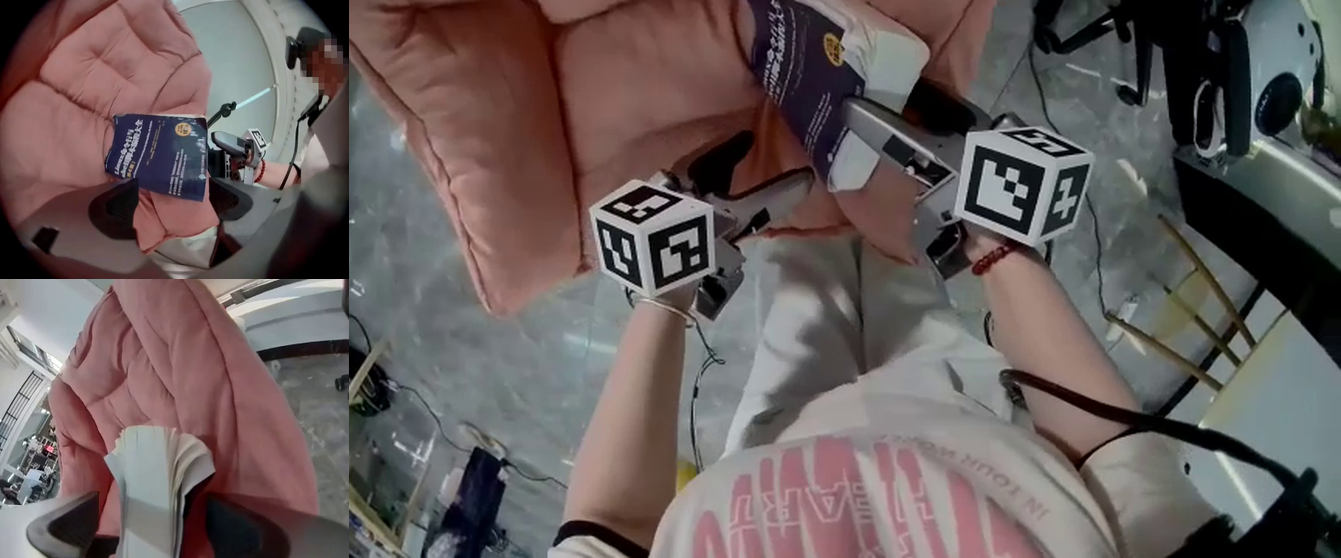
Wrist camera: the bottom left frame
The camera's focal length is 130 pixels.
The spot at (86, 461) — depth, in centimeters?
38.0 cm from the camera.
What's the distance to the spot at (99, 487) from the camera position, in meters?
Approximately 0.358 m.
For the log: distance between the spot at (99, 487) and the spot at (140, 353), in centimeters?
Somewhere around 42.0 cm.
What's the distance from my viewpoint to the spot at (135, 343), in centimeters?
It's 29.0 cm away.
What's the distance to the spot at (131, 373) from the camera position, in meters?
Estimated at 0.327 m.
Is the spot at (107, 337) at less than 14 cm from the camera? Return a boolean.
False
